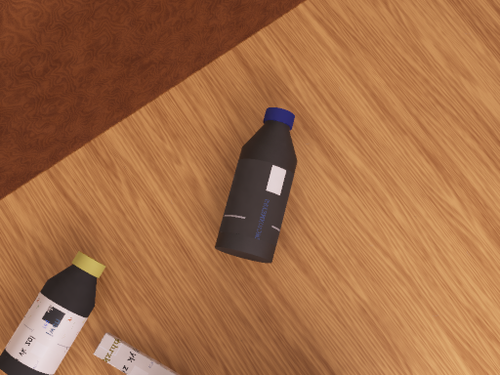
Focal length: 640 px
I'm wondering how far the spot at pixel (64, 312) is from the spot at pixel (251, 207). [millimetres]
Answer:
196
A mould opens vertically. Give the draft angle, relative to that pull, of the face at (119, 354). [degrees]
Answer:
90
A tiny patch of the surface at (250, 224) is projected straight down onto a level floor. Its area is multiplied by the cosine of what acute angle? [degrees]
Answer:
2
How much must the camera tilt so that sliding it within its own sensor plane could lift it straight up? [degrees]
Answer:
77
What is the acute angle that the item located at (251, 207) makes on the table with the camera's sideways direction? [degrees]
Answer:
75
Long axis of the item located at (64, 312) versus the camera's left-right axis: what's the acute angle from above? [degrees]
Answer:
61
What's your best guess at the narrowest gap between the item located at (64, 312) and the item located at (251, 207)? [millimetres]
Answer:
107
